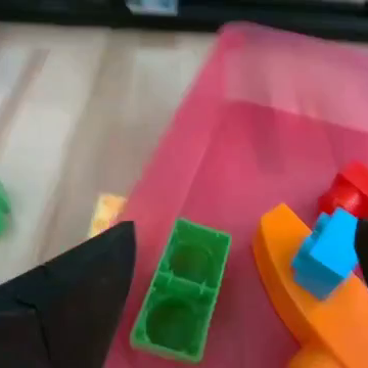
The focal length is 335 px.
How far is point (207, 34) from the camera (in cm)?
37.0
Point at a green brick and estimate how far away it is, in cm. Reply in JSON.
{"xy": [181, 294], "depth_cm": 15.6}
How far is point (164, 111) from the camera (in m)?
0.289
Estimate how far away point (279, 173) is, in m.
0.257
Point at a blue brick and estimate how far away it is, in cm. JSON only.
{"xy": [326, 245], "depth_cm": 15.0}
